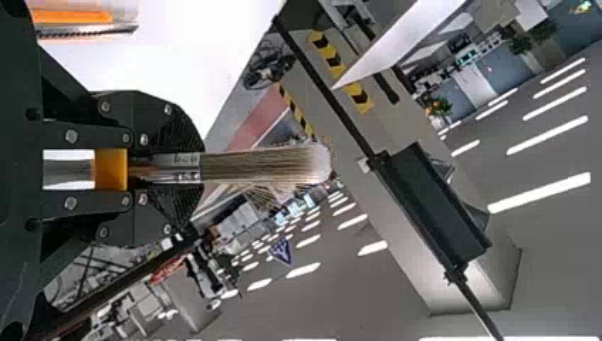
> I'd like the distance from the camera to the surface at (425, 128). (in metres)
2.84m.
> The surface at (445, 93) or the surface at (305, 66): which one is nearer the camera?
The surface at (305, 66).
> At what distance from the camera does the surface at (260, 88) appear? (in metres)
2.85m.
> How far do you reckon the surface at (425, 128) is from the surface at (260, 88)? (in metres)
1.57m.
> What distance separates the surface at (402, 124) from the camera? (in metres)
2.69m.
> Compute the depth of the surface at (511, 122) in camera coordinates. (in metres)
7.92m.
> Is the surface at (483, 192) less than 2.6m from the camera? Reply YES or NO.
NO.
